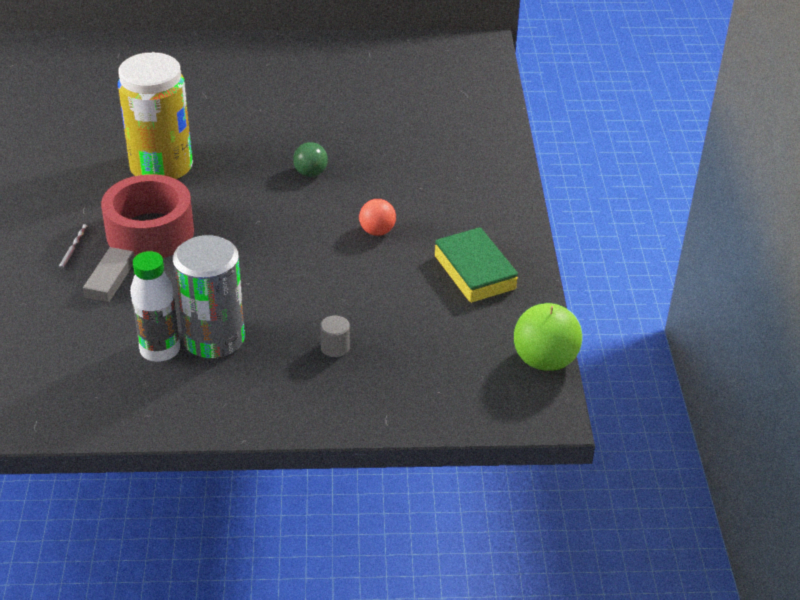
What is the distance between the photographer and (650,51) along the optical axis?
3094 millimetres

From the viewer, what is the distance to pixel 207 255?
1340mm

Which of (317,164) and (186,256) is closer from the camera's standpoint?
(186,256)

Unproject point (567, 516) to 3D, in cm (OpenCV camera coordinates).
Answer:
(26.1, 33.7, 204.9)

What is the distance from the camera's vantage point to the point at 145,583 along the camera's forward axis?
1.94 meters

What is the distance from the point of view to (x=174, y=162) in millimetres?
1613

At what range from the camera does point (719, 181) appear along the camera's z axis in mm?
2020

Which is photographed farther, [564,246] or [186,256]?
[564,246]

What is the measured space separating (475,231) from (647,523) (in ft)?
2.38

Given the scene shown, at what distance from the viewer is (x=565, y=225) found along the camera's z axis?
259.5 cm

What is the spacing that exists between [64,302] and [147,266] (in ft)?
0.61

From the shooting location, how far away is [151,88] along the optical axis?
1538 millimetres

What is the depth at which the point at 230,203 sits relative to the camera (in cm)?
160.5

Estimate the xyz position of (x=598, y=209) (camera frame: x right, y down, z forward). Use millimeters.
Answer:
(398, -181, 2636)

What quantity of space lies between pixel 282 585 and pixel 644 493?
0.59 m

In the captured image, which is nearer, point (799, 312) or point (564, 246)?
point (799, 312)

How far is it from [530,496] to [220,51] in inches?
32.85
